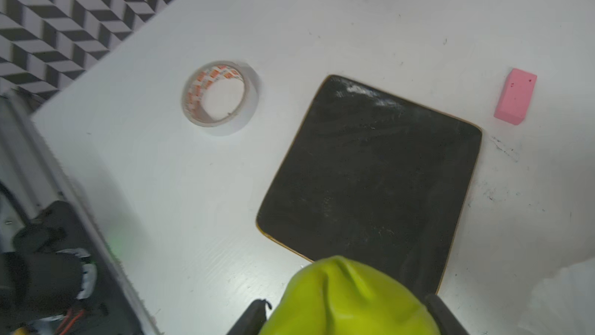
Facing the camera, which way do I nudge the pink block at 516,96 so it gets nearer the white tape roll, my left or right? right
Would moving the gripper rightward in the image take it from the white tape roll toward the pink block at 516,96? yes
